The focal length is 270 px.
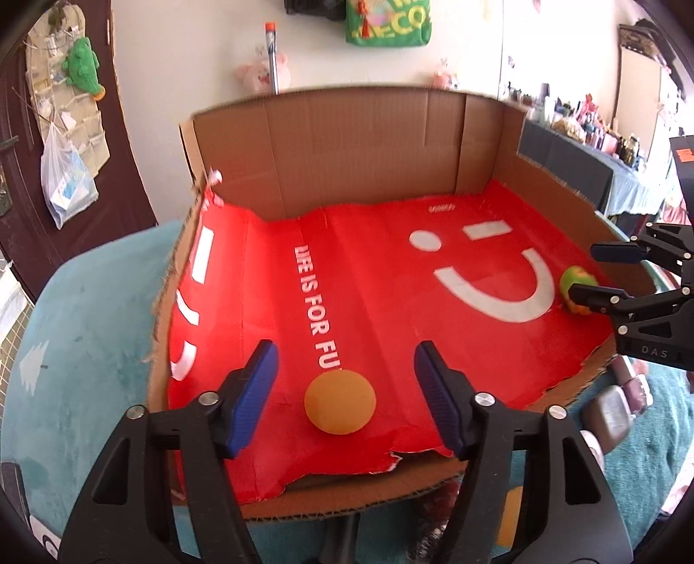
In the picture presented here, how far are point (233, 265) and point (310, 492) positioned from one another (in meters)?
0.167

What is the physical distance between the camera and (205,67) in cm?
69.5

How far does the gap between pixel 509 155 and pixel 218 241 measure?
1.125 ft

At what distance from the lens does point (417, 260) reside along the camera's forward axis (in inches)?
9.00

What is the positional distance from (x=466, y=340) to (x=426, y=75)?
116.6 centimetres

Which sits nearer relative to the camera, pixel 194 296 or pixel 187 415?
pixel 187 415

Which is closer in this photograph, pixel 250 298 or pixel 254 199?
pixel 250 298

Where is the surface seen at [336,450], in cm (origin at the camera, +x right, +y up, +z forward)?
(-0.4, -9.2, 12.0)

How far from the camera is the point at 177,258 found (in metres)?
0.142

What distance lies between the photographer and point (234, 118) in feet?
0.637

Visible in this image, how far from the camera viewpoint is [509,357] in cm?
15.7

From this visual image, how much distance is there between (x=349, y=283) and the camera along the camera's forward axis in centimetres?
21.0

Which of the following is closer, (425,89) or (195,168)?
(195,168)

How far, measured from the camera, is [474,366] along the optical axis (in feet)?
0.507

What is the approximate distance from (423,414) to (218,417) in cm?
11.5

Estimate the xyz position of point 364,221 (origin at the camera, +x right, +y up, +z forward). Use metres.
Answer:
(0.020, 0.056, 0.267)

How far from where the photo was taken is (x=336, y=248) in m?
0.239
